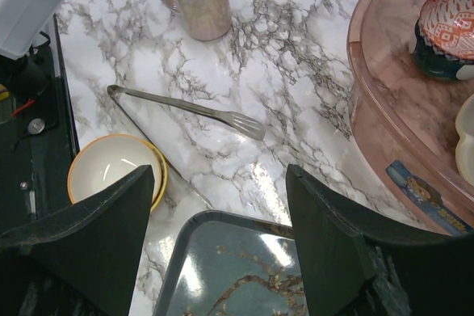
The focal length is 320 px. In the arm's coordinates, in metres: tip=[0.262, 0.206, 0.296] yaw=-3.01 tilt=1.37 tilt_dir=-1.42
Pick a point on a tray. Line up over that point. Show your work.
Tray: pixel (233, 271)
Going straight down, the gripper lands at: (253, 253)
Offset right in the image ≈ -0.025 m
Offset up in the image ≈ -0.020 m
Image right, in the arm's axes = (cos(yaw), sin(yaw)) = (cos(-3.01), sin(-3.01)) = (-0.991, -0.131)
Image up, in the arm's axes = (-sin(yaw), cos(yaw)) = (0.131, -0.991)
Move = offset right × image right + offset up × image up = -0.025 × (-0.991, -0.131) + (-0.020) × (0.131, -0.991) = (0.022, 0.023) m
Goal = tip + move = (0.262, 0.206) + (0.022, 0.023) = (0.284, 0.229) m
Length of the move = √(0.022² + 0.023²) = 0.032 m
Already lined up (within 0.02 m)? 0.032 ≥ 0.02, so no
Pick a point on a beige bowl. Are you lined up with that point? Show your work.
Beige bowl: pixel (113, 155)
Going straight down, the gripper lands at: (253, 253)
Offset right in the image ≈ -0.171 m
Offset up in the image ≈ 0.113 m
Image right, in the arm's axes = (cos(yaw), sin(yaw)) = (cos(-3.01), sin(-3.01)) = (-0.991, -0.131)
Image up, in the arm's axes = (-sin(yaw), cos(yaw)) = (0.131, -0.991)
Move = offset right × image right + offset up × image up = -0.171 × (-0.991, -0.131) + 0.113 × (0.131, -0.991) = (0.184, -0.090) m
Goal = tip + move = (0.262, 0.206) + (0.184, -0.090) = (0.446, 0.116) m
Length of the move = √(0.184² + (-0.090)²) = 0.205 m
Lined up (within 0.02 m)? 0.205 ≥ 0.02, so no
